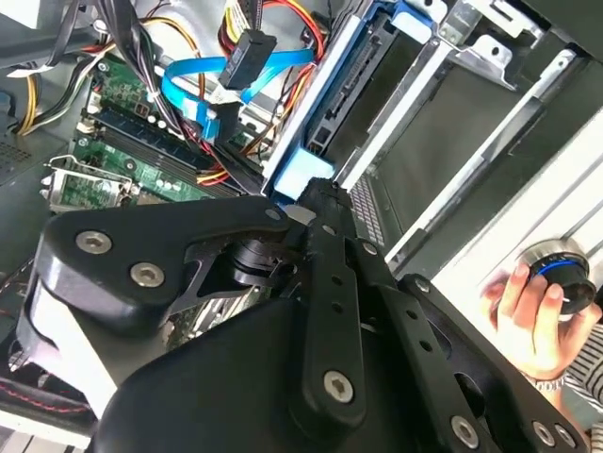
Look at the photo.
Q: Point to a round knob, then give the depth in cm. Return JSON.
A: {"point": [565, 274], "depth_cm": 37.0}
Q: At which pixel can you see a black plug, and how far away, in cm? Return JSON.
A: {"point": [250, 52], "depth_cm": 13.8}
Q: Does point x=247, y=125 lie beyond 80 cm of the camera? Return JSON.
A: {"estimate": false}
